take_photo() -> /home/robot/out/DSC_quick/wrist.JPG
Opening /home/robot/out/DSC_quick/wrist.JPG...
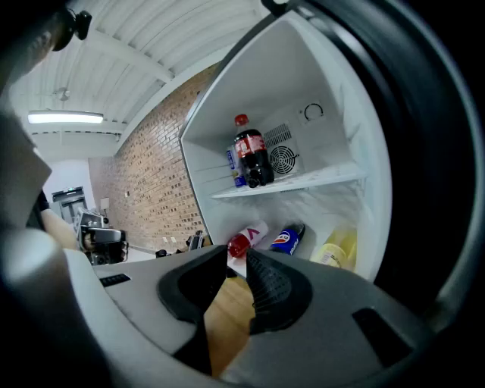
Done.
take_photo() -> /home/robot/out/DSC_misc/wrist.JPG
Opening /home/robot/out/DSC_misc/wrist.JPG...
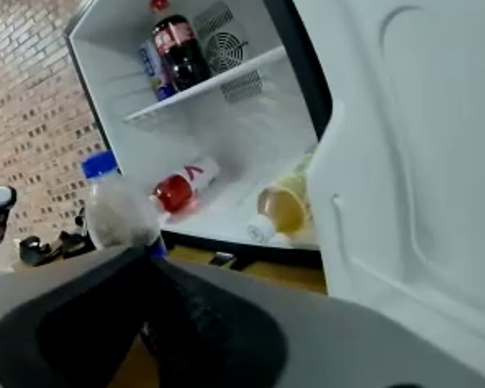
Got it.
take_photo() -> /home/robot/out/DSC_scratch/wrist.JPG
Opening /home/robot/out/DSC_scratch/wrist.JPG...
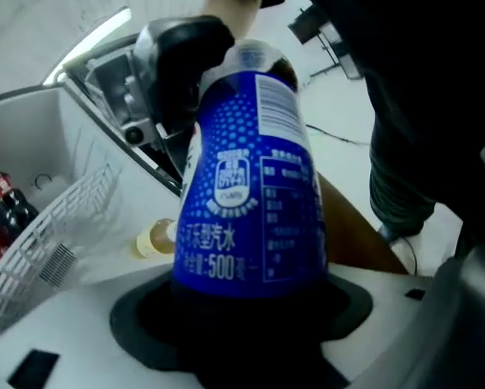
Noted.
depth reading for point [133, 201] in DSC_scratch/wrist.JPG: 28.0 centimeters
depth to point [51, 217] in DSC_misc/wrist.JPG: 146.8 centimeters
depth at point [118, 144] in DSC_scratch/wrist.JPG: 21.3 centimeters
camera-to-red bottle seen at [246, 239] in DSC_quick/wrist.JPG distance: 34.3 centimeters
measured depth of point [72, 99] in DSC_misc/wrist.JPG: 110.4 centimeters
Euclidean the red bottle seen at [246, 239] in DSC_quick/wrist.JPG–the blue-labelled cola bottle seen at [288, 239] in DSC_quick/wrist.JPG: 12.8 centimeters
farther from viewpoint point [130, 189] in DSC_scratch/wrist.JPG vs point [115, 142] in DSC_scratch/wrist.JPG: point [130, 189] in DSC_scratch/wrist.JPG
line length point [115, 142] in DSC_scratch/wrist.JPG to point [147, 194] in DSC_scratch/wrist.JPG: 12.5 centimeters
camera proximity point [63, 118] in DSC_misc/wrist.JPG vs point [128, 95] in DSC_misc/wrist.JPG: point [128, 95] in DSC_misc/wrist.JPG
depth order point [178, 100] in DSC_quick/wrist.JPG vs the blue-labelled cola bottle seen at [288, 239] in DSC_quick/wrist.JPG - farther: point [178, 100] in DSC_quick/wrist.JPG
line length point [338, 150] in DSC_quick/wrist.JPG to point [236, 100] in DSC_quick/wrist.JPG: 26.1 centimeters
